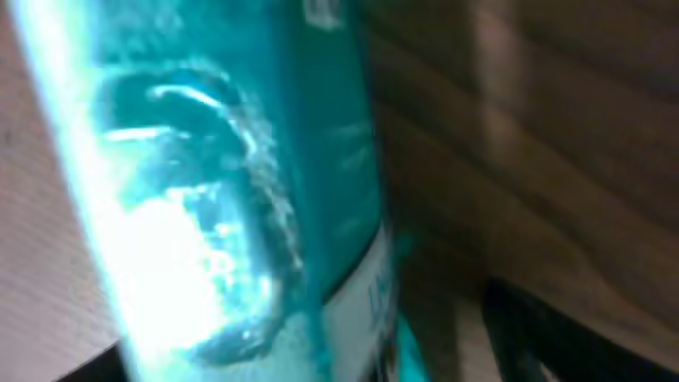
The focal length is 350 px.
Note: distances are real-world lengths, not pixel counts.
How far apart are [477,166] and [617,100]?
3.5cm

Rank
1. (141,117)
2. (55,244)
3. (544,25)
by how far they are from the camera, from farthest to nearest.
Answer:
(55,244), (544,25), (141,117)

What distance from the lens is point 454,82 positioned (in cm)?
8.5

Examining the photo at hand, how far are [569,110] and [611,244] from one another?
3.7 cm

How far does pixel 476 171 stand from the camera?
0.089 metres

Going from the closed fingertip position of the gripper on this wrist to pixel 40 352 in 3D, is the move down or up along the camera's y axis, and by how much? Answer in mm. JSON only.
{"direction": "down", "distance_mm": 20}

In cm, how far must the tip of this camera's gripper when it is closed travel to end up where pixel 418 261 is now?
2.7

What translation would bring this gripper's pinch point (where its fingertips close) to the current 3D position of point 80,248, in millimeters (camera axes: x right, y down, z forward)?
(-79, -17, 11)

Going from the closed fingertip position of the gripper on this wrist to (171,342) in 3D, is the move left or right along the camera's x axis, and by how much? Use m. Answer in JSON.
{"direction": "left", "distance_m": 0.025}

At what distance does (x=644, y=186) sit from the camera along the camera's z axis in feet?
0.280

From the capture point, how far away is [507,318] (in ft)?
0.246

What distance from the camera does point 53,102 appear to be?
0.319 feet

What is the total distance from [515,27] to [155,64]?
79 millimetres

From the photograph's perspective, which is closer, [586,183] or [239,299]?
[239,299]

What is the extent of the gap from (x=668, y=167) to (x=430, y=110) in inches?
2.35

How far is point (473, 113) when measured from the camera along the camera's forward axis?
0.086 m

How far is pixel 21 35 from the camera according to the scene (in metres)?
0.095

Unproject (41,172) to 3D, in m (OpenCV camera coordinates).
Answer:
(-0.088, -0.005, 0.102)

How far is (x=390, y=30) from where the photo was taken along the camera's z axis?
0.085m

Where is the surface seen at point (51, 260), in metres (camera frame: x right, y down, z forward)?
(-0.090, 0.022, 0.107)

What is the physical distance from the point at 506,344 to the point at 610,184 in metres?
0.049

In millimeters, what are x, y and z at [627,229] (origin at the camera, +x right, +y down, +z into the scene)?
(75, 10, 88)

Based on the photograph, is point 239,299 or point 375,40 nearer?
point 239,299

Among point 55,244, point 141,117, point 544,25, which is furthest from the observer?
point 55,244

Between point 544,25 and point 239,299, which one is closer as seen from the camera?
point 239,299

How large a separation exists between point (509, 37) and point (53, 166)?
5.13 inches

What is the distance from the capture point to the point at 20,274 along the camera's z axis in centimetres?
10.9
